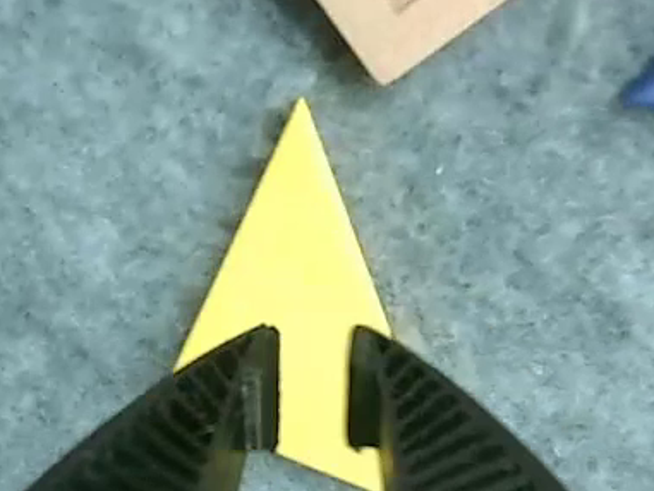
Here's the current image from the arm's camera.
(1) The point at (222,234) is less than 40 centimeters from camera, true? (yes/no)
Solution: yes
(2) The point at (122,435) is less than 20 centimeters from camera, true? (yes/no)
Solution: yes
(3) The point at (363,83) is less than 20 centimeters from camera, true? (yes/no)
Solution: yes
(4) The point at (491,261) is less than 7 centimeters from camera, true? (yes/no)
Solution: no
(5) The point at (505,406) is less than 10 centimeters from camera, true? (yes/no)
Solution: no
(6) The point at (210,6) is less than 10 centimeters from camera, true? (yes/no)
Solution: no
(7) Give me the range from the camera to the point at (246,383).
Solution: around 11.1 centimeters
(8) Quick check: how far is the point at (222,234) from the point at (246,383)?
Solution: around 5.0 centimeters
